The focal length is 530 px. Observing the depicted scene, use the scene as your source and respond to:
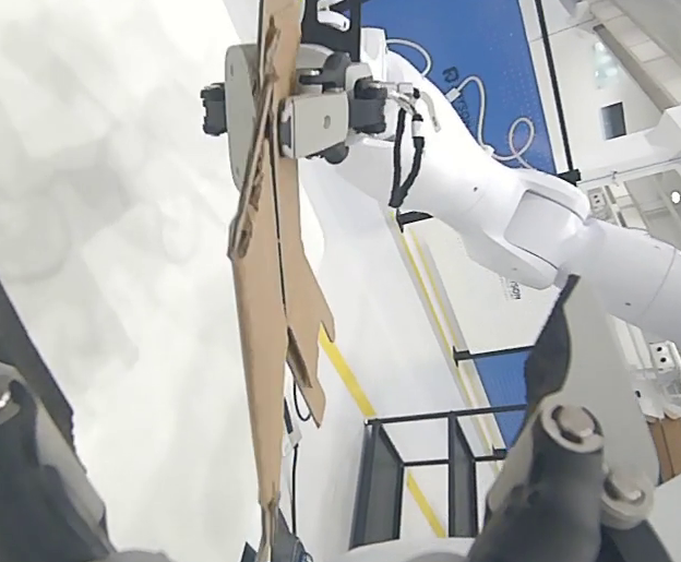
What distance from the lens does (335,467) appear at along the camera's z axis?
6.734 feet

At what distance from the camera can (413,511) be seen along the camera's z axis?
261.0 cm

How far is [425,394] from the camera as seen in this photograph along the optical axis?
3.382m

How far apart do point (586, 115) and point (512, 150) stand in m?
3.226

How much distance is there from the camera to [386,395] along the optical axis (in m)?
2.756

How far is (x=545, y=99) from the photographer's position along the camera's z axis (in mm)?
2963

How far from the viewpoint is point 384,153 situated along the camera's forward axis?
359 millimetres

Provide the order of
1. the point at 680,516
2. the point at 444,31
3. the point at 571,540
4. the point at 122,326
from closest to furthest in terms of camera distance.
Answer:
1. the point at 571,540
2. the point at 122,326
3. the point at 680,516
4. the point at 444,31

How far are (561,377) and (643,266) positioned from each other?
0.495 metres

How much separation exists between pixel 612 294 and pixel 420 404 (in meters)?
2.820

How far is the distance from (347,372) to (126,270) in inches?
79.21

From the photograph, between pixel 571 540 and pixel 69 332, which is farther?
pixel 69 332

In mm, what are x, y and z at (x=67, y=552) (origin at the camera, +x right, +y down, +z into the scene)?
(-34, 34, 63)

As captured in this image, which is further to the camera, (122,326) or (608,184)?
(608,184)

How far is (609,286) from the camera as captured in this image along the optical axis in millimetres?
532

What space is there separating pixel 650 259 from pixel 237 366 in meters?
0.417

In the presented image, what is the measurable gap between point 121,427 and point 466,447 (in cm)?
207.0

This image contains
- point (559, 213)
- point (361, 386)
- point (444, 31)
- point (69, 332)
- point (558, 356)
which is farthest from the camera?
point (444, 31)

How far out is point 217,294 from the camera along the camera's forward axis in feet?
1.641

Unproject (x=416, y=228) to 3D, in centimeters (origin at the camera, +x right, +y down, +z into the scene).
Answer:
(53.0, -37.0, 373.0)

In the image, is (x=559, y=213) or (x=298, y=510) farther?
(x=298, y=510)

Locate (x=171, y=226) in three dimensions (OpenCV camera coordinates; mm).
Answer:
(-147, -48, 446)

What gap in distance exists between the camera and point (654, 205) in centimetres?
560.3
